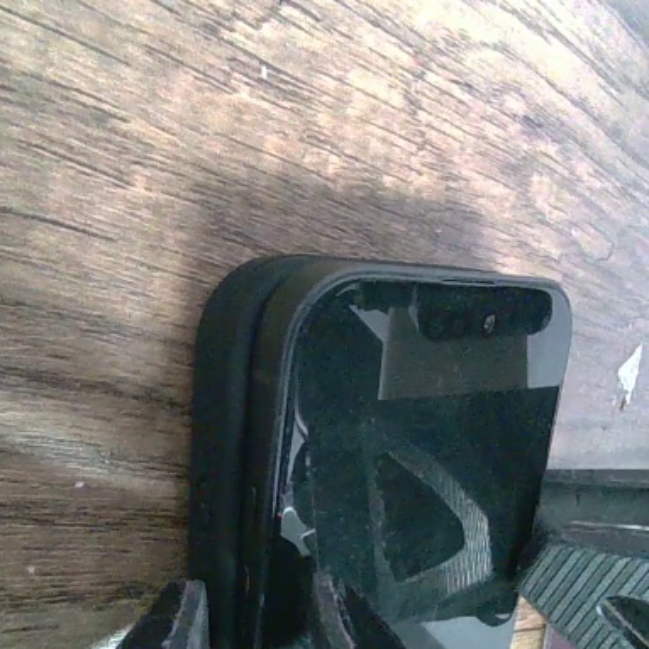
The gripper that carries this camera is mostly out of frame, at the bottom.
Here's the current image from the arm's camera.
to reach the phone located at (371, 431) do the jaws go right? Yes
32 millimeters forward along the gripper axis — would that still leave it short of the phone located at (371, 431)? No
